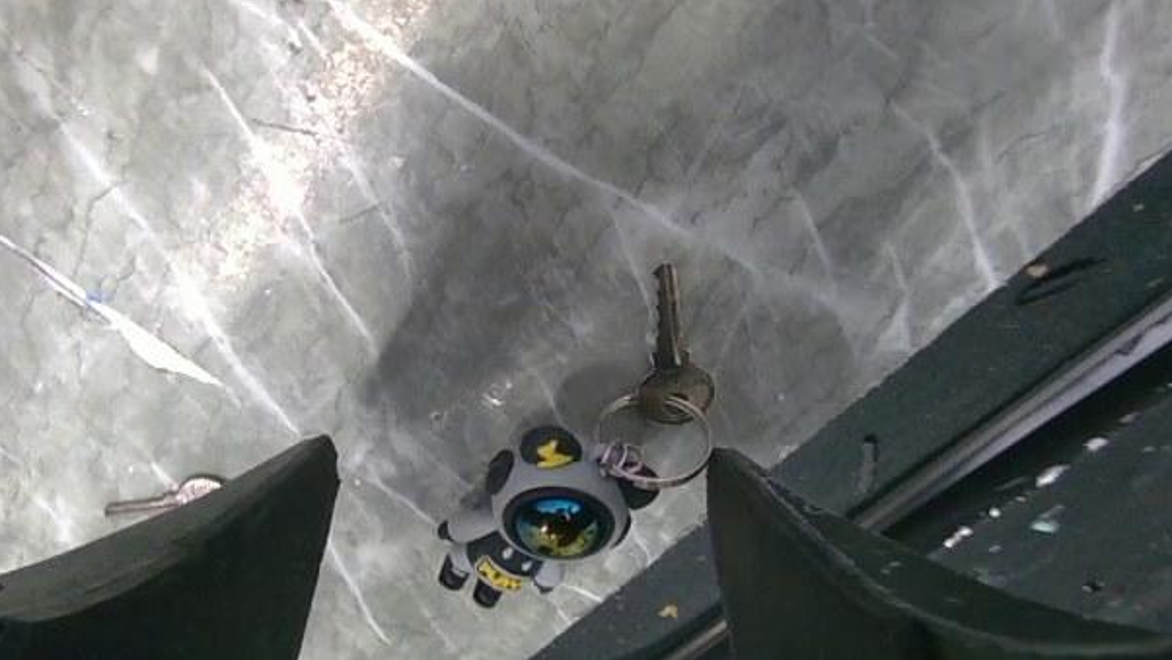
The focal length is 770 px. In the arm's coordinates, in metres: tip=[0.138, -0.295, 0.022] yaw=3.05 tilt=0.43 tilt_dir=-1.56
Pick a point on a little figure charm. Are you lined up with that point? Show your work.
Little figure charm: pixel (540, 516)
Spot straight below the gripper: (520, 463)
Gap right in the image ~ 0.005 m
Gap up in the image ~ -0.006 m
Image right, in the arm's axes = (cos(yaw), sin(yaw)) = (cos(3.05), sin(3.05)) = (-0.996, 0.091)
Image up, in the arm's axes = (-sin(yaw), cos(yaw)) = (-0.091, -0.996)
Move = gap right * image right + gap up * image up = 0.005 * (-0.996, 0.091) + (-0.006) * (-0.091, -0.996) = (-0.004, 0.006) m
Goal = tip + move = (0.138, -0.295) + (-0.004, 0.006) = (0.134, -0.289) m
Length of the move = sqrt((-0.004)**2 + 0.006**2) = 0.007 m
Lined up (within 0.02 m)? 0.007 < 0.02, so yes
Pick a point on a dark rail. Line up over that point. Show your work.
Dark rail: pixel (1021, 388)
Spot straight below the gripper: (520, 463)
Gap right in the image ~ 0.107 m
Gap up in the image ~ 0.008 m
Image right, in the arm's axes = (cos(yaw), sin(yaw)) = (cos(3.05), sin(3.05)) = (-0.996, 0.091)
Image up, in the arm's axes = (-sin(yaw), cos(yaw)) = (-0.091, -0.996)
Move = gap right * image right + gap up * image up = 0.107 * (-0.996, 0.091) + 0.008 * (-0.091, -0.996) = (-0.107, 0.002) m
Goal = tip + move = (0.138, -0.295) + (-0.107, 0.002) = (0.031, -0.293) m
Length of the move = sqrt((-0.107)**2 + 0.002**2) = 0.107 m
Lined up already (within 0.02 m)? 0.107 >= 0.02, so no
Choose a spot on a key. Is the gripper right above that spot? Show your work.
Key: pixel (670, 357)
Spot straight below the gripper: (520, 463)
Gap right in the image ~ 0.029 m
Gap up in the image ~ 0.019 m
Image right, in the arm's axes = (cos(yaw), sin(yaw)) = (cos(3.05), sin(3.05)) = (-0.996, 0.091)
Image up, in the arm's axes = (-sin(yaw), cos(yaw)) = (-0.091, -0.996)
Move = gap right * image right + gap up * image up = 0.029 * (-0.996, 0.091) + 0.019 * (-0.091, -0.996) = (-0.031, -0.016) m
Goal = tip + move = (0.138, -0.295) + (-0.031, -0.016) = (0.107, -0.311) m
Length of the move = sqrt((-0.031)**2 + (-0.016)**2) = 0.035 m
Lined up (within 0.02 m)? 0.035 >= 0.02, so no
